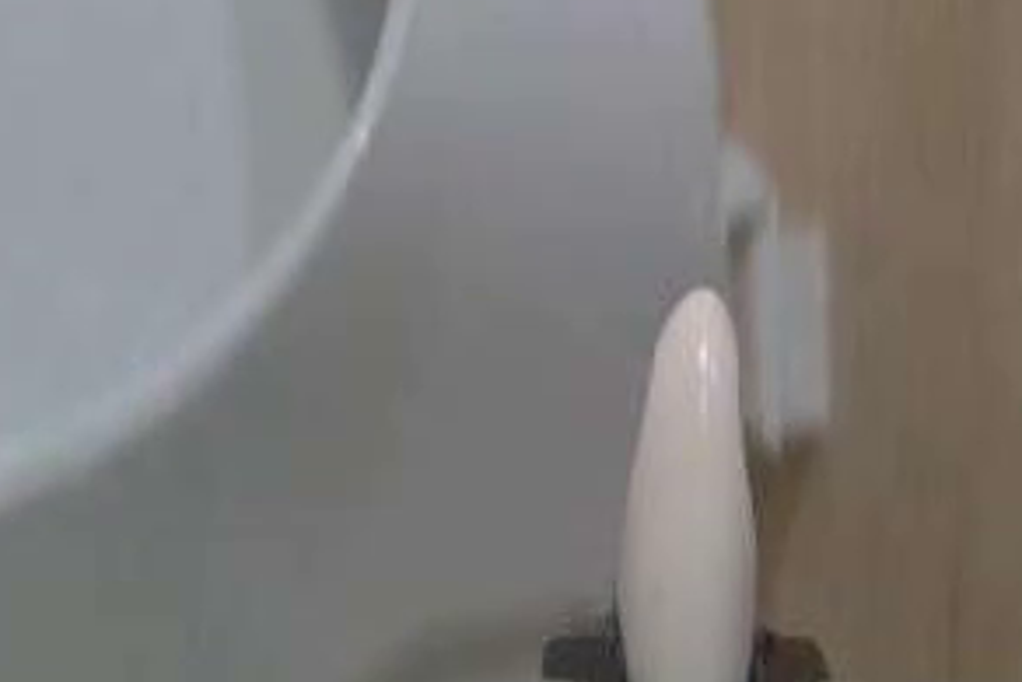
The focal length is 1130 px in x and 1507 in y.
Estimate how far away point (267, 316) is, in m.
0.220
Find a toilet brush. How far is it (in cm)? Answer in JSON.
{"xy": [687, 547], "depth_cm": 17.3}
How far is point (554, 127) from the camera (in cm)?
26.2
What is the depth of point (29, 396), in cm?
25.9
